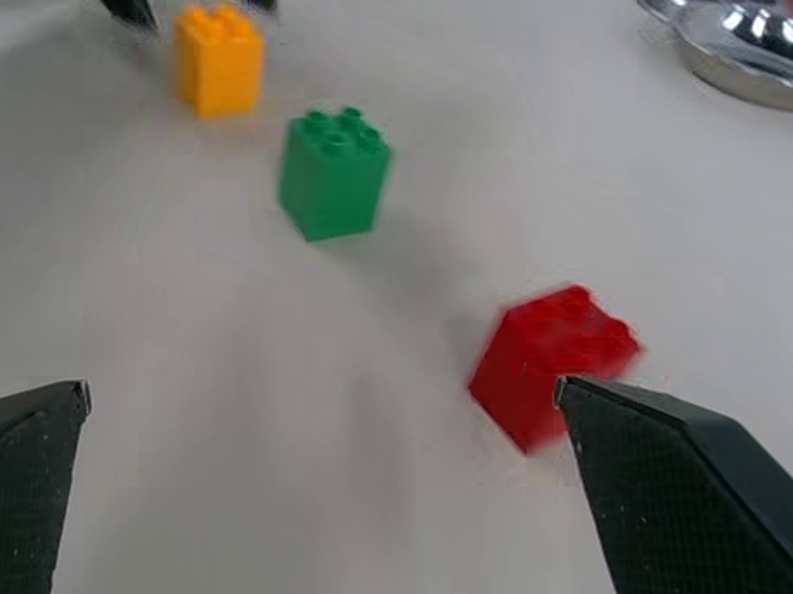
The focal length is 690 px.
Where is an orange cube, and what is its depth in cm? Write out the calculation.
Pixel: (219, 40)
Edges: (217, 8), (221, 115)
Size in the image = sqrt((221 - 217)**2 + (115 - 8)**2) = 107 px
Actual size ~ 4.7 cm
Depth = focal length * actual size / size in the image = 690 * 4.7 / 107 = 30.3 cm
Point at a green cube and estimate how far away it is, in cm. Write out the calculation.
Pixel: (336, 156)
Edges: (327, 238), (342, 111)
Size in the image = sqrt((342 - 327)**2 + (238 - 111)**2) = 128 px
Actual size ~ 4.9 cm
Depth = focal length * actual size / size in the image = 690 * 4.9 / 128 = 26.4 cm
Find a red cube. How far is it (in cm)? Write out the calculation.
Pixel: (556, 335)
Edges: (492, 415), (598, 306)
Size in the image = sqrt((598 - 492)**2 + (415 - 306)**2) = 152 px
Actual size ~ 4.6 cm
Depth = focal length * actual size / size in the image = 690 * 4.6 / 152 = 20.9 cm
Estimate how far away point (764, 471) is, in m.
0.068
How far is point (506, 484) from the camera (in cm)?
21.0
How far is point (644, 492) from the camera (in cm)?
7.9
